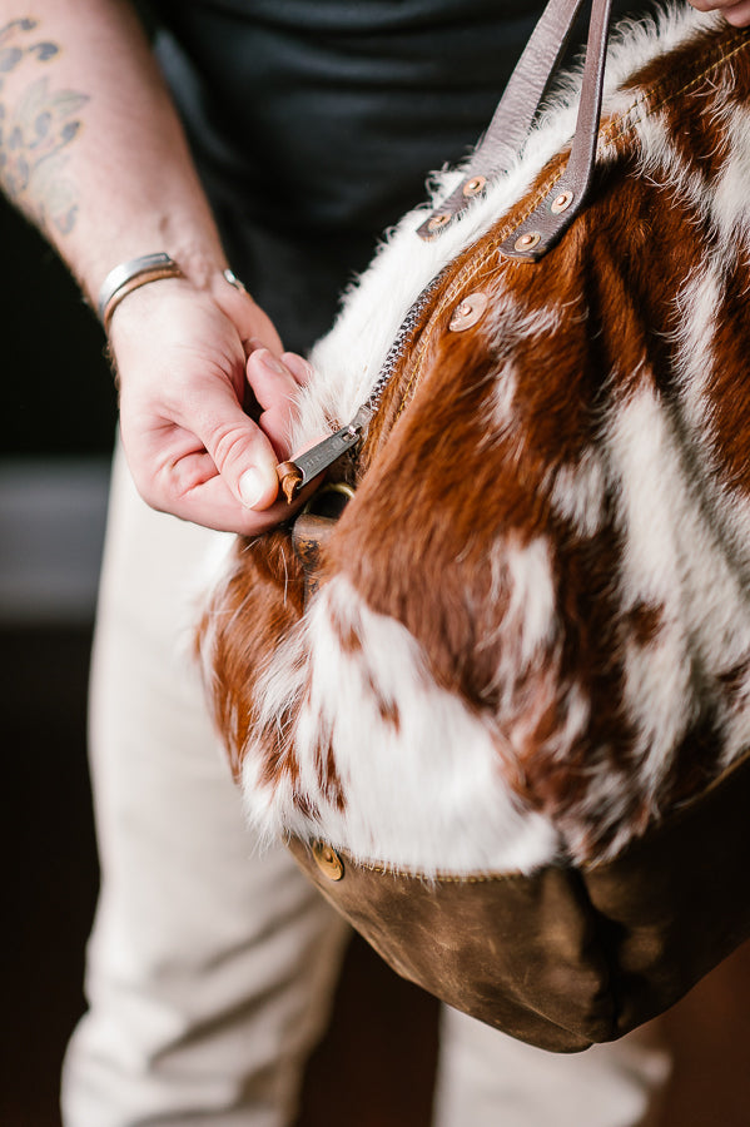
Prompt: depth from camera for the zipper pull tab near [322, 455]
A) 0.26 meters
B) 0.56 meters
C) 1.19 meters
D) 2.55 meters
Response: B

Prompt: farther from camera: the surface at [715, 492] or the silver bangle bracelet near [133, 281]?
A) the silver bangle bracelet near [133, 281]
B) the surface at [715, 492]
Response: A

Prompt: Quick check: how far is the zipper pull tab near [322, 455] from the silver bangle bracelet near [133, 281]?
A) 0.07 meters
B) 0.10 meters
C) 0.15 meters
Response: C

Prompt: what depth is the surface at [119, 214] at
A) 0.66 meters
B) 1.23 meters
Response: A

